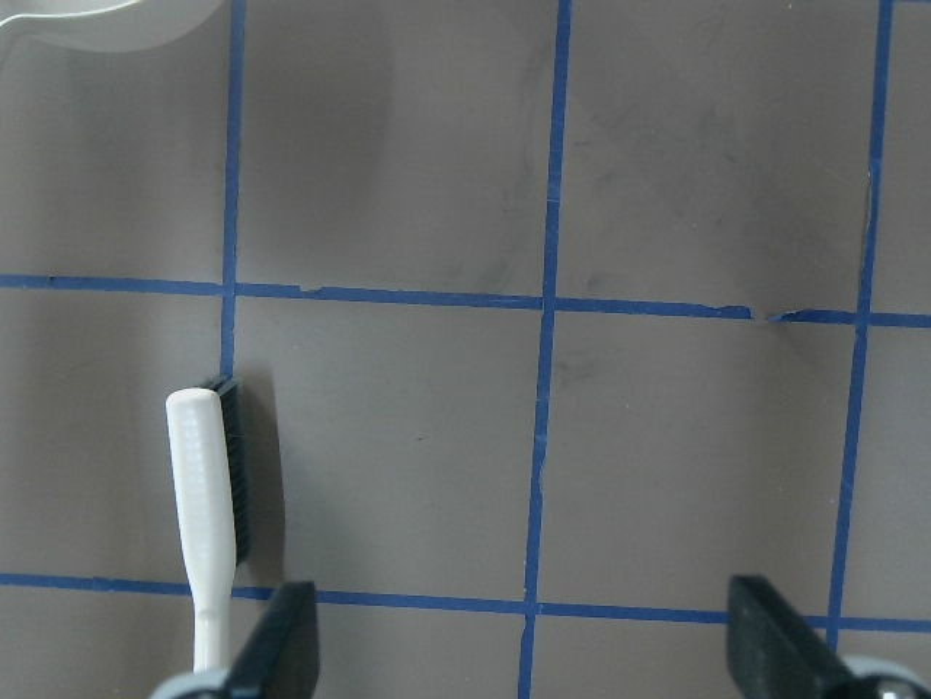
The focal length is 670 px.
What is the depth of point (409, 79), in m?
0.499
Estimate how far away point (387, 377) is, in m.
0.517
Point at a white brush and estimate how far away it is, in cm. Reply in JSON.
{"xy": [195, 415], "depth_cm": 46.4}
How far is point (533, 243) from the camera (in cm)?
50.7
